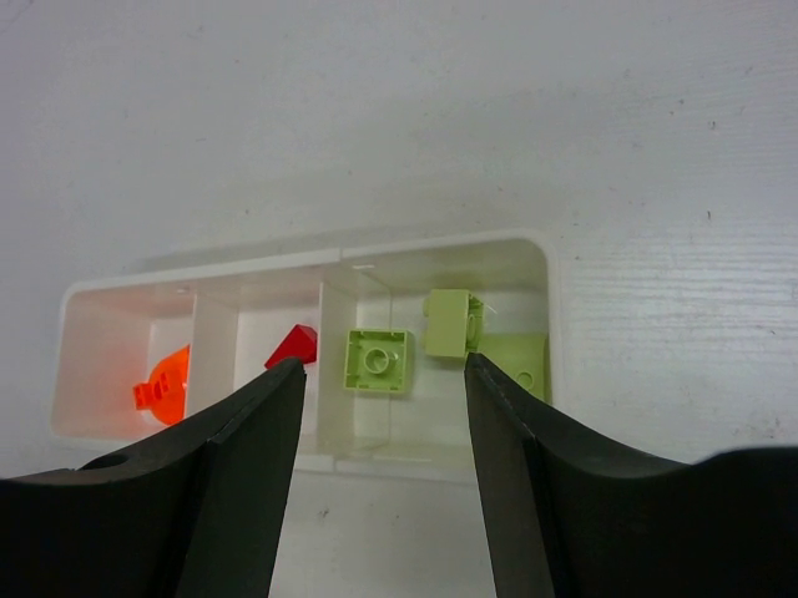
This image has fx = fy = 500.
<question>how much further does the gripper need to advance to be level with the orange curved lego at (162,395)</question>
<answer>about 7.4 centimeters</answer>
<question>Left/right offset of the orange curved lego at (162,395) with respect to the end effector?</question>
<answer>14.6 centimeters left</answer>
